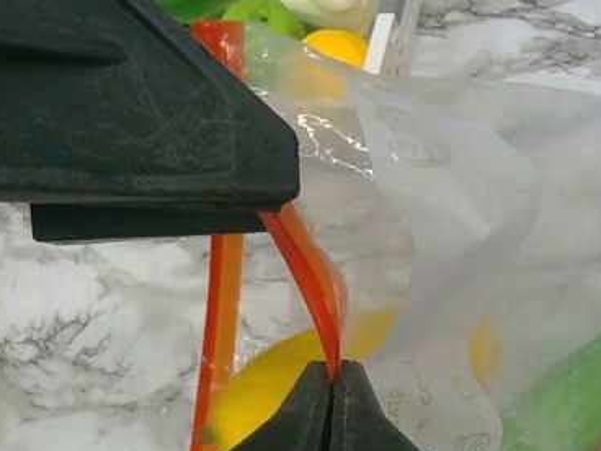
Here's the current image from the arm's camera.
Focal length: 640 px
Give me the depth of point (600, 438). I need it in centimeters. 29.3
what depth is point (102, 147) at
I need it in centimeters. 10.9
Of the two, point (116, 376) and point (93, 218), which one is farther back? point (116, 376)
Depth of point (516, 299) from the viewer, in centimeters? 33.0
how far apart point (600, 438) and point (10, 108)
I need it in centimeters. 29.3
